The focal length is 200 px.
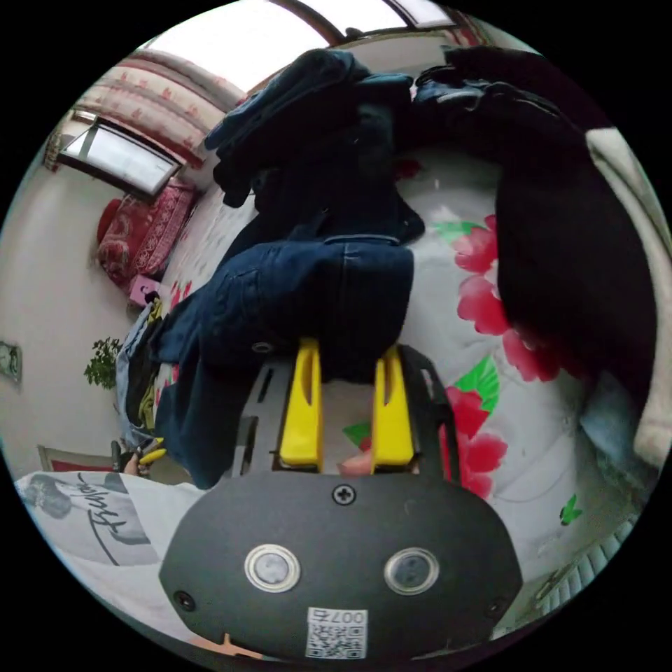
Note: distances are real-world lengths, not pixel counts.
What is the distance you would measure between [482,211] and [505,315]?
14.3 centimetres

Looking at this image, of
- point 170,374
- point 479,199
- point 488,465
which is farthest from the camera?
point 170,374

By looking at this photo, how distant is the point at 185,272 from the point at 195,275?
0.21 m

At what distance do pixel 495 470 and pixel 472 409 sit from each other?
68 mm

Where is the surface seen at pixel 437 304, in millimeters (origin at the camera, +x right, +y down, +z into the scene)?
(101, -39, 184)

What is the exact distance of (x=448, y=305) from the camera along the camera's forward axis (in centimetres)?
17.9

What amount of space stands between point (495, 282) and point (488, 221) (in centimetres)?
8.8

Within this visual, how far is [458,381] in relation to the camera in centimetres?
16.0

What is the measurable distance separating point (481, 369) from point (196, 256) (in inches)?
39.31

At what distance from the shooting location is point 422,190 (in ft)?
0.73

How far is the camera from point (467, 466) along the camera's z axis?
0.14 metres

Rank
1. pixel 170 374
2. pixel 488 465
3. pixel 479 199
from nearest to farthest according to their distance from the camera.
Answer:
pixel 488 465 < pixel 479 199 < pixel 170 374

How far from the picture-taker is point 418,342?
0.18 metres

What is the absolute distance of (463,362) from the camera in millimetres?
163

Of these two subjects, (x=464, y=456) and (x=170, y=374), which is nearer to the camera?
(x=464, y=456)

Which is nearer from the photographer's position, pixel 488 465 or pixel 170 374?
pixel 488 465

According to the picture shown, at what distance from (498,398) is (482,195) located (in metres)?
0.25

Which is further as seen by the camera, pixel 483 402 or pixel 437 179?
pixel 437 179

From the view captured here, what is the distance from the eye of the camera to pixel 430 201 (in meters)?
0.21

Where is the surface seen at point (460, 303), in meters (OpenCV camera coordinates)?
(0.123, -0.040, 0.173)

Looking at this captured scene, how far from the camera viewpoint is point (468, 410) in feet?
0.49

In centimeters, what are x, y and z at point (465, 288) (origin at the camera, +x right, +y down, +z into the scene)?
(13.1, -5.6, 17.3)

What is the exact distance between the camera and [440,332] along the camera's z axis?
17.7 centimetres
